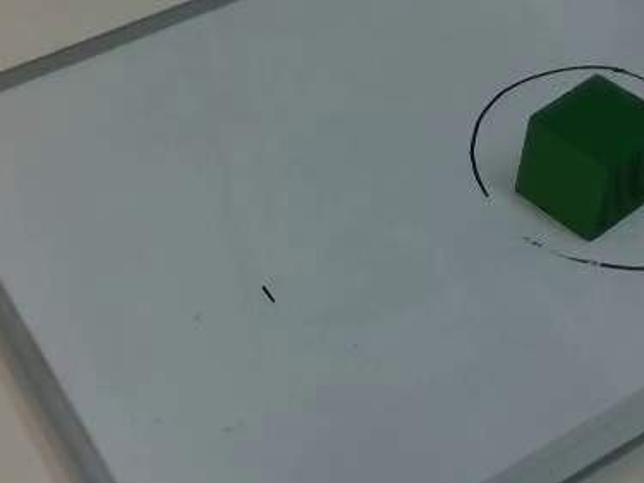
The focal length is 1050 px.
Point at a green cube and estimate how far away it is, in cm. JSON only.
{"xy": [596, 155], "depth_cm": 48.2}
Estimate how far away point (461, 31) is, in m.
0.63
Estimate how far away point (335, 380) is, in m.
0.47
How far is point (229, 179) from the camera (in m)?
0.56
